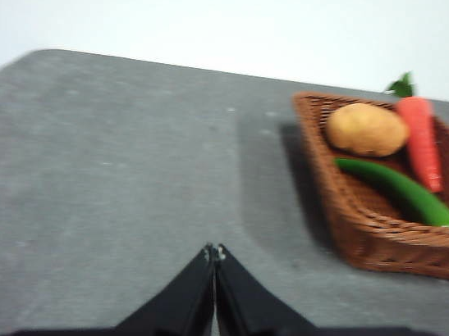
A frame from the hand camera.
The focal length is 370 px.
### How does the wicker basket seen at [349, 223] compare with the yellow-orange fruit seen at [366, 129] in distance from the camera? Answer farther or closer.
closer

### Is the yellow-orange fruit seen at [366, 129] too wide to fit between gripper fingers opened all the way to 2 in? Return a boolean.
true

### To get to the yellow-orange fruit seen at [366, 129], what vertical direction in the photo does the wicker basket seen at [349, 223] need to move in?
up

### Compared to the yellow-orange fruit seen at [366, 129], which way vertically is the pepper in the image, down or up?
down

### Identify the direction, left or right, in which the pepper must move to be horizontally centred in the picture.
left

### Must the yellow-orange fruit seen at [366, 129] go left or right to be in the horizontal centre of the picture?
left

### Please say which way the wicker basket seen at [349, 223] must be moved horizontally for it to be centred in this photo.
left

